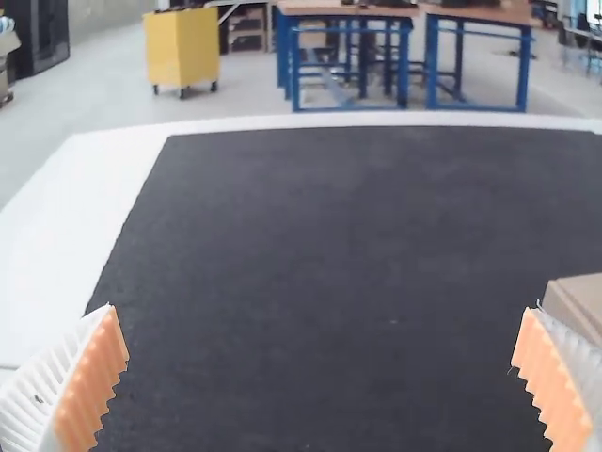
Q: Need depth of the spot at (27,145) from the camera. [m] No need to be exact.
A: 3.51 meters
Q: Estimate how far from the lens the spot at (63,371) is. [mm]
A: 96 millimeters
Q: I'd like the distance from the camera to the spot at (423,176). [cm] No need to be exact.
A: 75 centimeters
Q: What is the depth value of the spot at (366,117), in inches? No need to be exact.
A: 41 inches
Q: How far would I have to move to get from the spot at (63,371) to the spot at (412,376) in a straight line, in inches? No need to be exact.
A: 13 inches
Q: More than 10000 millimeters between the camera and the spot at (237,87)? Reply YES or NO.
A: NO
